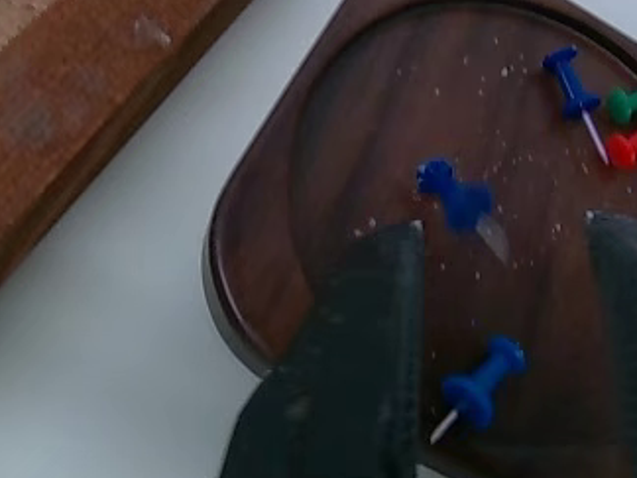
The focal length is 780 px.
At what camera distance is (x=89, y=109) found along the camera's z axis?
0.117m

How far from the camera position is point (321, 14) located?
0.485 ft

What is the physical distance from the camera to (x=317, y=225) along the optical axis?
0.124m

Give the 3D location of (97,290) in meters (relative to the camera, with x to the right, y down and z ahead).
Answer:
(-0.032, 0.007, 0.122)

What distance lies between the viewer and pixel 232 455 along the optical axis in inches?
2.64

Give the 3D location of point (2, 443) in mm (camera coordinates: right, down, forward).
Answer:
(-42, 27, 113)

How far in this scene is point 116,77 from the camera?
0.393 ft

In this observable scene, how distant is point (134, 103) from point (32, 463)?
53 millimetres

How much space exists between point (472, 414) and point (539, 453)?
1.3 cm

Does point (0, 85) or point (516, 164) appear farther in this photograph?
point (516, 164)

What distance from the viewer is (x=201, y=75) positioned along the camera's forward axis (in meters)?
0.137

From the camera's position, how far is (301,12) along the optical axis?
147mm

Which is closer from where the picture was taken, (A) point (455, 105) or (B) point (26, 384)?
(B) point (26, 384)

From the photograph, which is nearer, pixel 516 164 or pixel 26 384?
pixel 26 384

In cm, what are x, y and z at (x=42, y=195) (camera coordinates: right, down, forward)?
(-3.8, -0.6, 11.3)

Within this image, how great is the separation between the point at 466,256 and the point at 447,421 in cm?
2.8

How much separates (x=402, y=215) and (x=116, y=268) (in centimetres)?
4.5

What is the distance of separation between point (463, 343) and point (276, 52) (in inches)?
2.46

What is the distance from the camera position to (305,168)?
127 millimetres

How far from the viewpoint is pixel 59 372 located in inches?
4.63

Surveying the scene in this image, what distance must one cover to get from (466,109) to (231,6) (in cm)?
4.6
